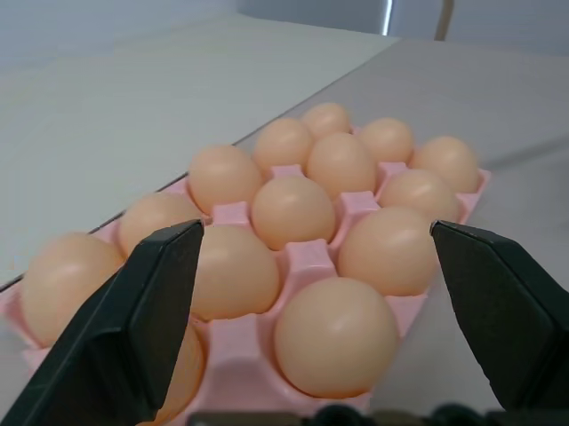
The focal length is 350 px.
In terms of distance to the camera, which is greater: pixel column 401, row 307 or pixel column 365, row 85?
pixel column 365, row 85
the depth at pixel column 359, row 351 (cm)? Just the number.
10.9
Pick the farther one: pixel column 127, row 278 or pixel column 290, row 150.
pixel column 290, row 150
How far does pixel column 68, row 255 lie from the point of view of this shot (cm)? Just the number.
13.4
